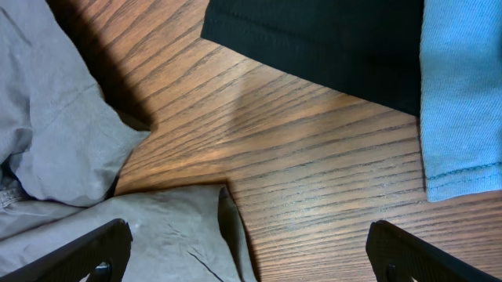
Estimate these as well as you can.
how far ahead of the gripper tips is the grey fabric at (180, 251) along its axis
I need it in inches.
3.1

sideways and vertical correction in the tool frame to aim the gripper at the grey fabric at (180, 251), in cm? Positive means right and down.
-5.6, 9.7

